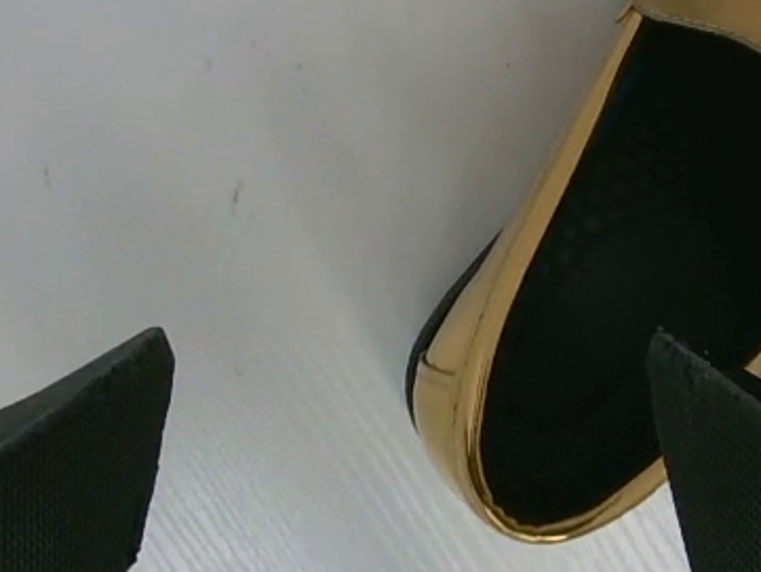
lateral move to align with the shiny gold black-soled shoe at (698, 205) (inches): 3.5 right
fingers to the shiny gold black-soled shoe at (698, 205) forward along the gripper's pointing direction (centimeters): 8.9
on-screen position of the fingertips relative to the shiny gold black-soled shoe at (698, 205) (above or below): below
